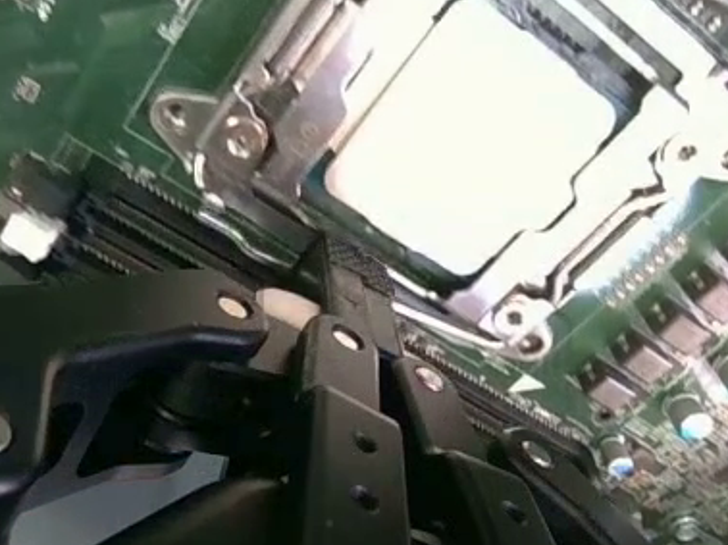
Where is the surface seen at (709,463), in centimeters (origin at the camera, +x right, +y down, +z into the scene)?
(9.1, 5.1, 20.8)

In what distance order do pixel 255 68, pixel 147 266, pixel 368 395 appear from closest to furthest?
pixel 368 395, pixel 255 68, pixel 147 266

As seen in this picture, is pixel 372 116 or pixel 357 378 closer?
pixel 357 378

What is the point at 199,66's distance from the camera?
0.142 meters

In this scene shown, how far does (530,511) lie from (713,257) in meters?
0.098

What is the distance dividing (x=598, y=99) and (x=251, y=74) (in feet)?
0.205

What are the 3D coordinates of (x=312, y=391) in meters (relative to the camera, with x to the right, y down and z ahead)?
(-0.007, 0.016, 0.101)

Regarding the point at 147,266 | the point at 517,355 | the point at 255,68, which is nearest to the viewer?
the point at 255,68

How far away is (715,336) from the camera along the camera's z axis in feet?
0.602

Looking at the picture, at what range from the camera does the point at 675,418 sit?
18.9cm

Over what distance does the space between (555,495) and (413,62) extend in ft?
0.250

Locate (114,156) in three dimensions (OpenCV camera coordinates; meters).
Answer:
(-0.050, -0.023, 0.150)

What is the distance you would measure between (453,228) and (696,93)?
1.99 inches

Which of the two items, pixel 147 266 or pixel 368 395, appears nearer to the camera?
pixel 368 395

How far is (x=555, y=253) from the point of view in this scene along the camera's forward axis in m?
0.163

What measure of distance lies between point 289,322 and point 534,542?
5.5 cm

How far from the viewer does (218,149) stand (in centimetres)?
14.6

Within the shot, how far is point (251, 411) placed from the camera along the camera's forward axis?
113 millimetres

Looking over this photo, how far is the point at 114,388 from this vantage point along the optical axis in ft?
0.312

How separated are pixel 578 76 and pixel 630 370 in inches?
3.01

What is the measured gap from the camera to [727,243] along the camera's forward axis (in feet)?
0.562

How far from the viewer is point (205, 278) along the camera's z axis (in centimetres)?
11.8
